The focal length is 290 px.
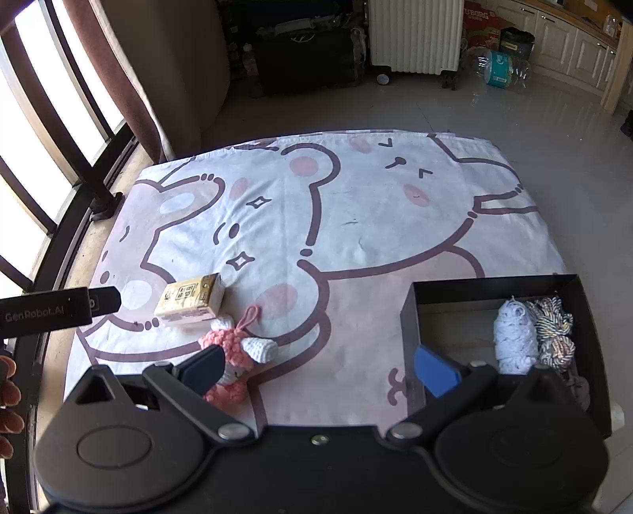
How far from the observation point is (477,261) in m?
0.320

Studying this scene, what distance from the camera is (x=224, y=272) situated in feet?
1.144

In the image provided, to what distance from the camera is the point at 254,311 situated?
315 millimetres

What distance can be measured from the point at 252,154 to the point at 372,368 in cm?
38.8

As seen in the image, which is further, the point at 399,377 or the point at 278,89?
the point at 278,89

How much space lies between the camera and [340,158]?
43.7 centimetres

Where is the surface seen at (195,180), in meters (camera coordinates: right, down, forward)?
(-0.218, -0.161, 0.455)

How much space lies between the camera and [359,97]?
35.18 inches

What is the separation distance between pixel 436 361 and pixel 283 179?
38.6 cm

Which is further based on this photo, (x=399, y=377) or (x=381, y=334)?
(x=381, y=334)

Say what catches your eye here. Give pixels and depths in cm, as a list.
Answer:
- black box (495, 285): 24.3 cm
- pink-and-white crocheted doll (237, 352): 25.1 cm
- cartoon-bear blanket (396, 222): 36.2 cm
- pale blue yarn skein (514, 336): 23.1 cm

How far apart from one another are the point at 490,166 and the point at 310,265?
34.6 cm

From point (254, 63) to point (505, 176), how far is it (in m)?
0.908

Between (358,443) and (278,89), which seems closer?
(358,443)

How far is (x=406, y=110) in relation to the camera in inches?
32.47

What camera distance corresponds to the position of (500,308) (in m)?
0.283

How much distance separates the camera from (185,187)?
451 millimetres

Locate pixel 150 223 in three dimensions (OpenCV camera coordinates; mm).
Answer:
(-282, -84, 421)
